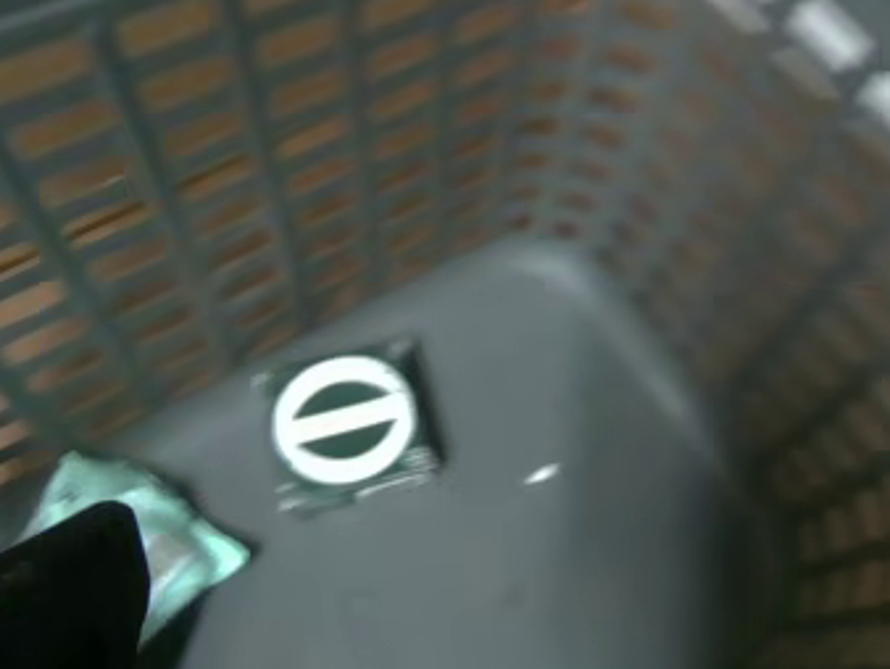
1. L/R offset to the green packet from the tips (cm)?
Left 14 cm.
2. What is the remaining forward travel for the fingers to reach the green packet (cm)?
18 cm.
